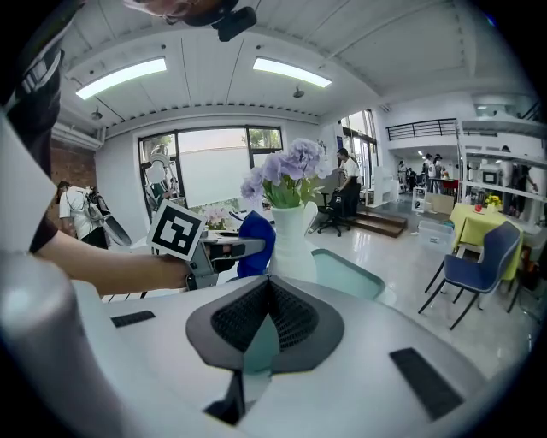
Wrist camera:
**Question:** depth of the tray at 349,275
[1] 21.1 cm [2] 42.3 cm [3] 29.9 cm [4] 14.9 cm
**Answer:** [3] 29.9 cm

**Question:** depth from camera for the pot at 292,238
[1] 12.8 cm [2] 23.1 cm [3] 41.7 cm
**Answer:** [2] 23.1 cm

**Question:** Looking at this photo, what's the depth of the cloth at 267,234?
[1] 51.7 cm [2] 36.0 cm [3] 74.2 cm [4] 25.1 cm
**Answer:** [4] 25.1 cm

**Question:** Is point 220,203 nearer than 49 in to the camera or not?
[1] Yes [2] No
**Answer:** [2] No

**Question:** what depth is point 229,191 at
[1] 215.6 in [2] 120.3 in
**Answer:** [2] 120.3 in

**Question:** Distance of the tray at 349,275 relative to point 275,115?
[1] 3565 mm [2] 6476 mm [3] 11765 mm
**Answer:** [1] 3565 mm

